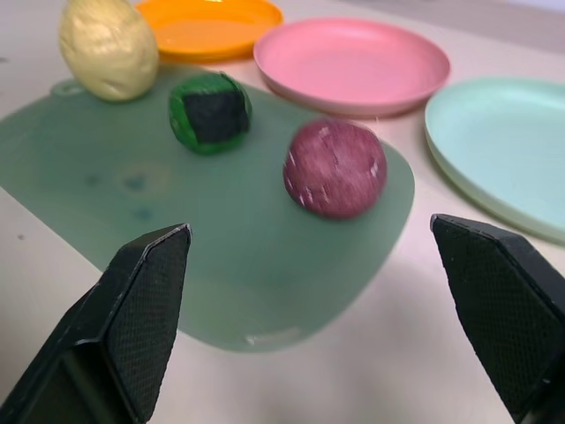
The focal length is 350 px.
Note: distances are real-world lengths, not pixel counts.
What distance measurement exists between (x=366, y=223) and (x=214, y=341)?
0.114 m

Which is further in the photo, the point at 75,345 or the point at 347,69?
the point at 347,69

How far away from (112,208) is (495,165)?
27.0cm

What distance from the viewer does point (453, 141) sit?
0.269m

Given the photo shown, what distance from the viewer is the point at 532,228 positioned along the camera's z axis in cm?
21.3

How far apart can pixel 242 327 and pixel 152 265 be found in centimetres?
10.6

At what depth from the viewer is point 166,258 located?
8.2cm

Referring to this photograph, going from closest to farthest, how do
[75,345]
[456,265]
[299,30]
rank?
[75,345], [456,265], [299,30]

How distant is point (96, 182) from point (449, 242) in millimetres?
227

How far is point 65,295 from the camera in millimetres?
181

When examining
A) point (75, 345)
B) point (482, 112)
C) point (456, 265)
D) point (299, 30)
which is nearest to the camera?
point (75, 345)

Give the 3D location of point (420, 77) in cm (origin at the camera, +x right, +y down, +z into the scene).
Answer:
(13.9, -13.1, 33.8)

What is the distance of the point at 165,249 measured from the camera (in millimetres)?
81

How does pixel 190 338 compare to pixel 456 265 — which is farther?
pixel 190 338

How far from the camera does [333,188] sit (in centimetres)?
19.2

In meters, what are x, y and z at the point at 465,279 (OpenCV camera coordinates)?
(0.046, 0.017, 0.084)

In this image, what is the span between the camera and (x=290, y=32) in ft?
1.320

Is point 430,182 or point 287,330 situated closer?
point 287,330

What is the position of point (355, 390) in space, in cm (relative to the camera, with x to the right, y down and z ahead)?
(3.4, 7.8, 15.1)

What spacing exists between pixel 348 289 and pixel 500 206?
0.119 metres

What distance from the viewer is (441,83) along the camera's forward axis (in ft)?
0.997

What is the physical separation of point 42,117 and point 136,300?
30.1 cm

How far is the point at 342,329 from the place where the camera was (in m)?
0.170
